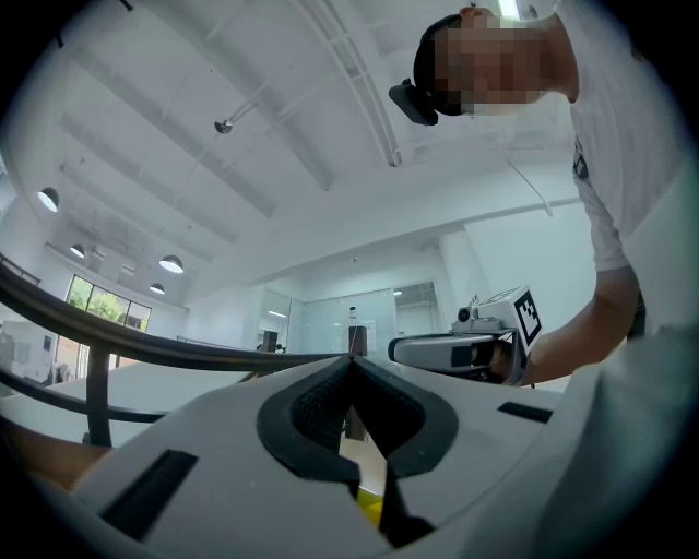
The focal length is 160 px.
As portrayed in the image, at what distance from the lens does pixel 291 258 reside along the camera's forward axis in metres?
2.88

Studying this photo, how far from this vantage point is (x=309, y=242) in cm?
280.4

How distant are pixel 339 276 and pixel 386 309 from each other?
5.772ft

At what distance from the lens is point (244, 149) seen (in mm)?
2272

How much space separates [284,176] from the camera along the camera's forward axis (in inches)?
115.96

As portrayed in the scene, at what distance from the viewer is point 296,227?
3154mm

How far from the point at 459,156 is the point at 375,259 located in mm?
3233

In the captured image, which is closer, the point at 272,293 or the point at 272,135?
the point at 272,135

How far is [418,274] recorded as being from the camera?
4.09 meters

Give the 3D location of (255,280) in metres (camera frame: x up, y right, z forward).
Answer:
(-0.027, -2.036, 3.192)

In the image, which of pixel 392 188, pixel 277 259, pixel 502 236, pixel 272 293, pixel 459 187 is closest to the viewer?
pixel 502 236

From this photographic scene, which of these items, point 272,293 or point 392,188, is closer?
point 392,188

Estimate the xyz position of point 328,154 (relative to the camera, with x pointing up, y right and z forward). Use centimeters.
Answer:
(229.6, -43.0, 260.4)

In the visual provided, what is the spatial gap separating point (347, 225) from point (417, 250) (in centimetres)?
258.0

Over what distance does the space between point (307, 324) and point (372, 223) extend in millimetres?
3892

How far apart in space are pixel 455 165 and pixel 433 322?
4180 millimetres

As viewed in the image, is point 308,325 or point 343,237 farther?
point 308,325

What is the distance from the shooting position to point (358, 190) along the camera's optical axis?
277.1 cm

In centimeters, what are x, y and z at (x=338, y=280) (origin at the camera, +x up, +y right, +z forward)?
(-3.9, -41.4, 501.7)

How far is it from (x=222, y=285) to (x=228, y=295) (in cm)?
38.3

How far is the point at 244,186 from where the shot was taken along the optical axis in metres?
3.00

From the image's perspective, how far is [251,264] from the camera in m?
3.46

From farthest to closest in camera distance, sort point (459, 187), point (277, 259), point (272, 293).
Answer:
point (272, 293) > point (277, 259) > point (459, 187)
